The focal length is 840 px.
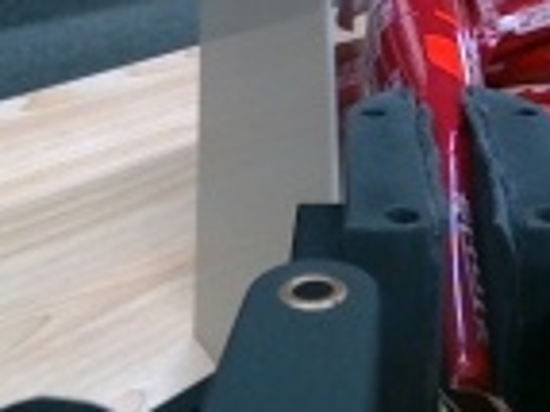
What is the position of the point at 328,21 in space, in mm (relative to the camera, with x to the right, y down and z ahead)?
(16, -54, 238)

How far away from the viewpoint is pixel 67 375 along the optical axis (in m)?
0.407

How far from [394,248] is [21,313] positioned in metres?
0.378

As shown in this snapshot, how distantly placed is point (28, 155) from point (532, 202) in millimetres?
463

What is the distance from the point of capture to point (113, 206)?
0.487 meters

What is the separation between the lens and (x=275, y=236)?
31.2cm

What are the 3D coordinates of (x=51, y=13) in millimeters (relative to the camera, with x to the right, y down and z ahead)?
(-474, -415, 1811)

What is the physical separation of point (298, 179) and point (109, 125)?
278mm

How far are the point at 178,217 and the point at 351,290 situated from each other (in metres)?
0.416

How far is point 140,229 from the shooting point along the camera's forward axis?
1.560 ft

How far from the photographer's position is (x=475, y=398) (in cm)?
8.8

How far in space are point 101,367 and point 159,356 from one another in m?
0.027

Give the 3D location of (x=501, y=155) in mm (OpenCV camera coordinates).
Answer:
(25, -6, 90)

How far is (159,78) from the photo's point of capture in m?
0.575

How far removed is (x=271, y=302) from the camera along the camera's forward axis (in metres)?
0.071

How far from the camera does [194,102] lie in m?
0.560

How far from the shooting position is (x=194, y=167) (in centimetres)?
51.5
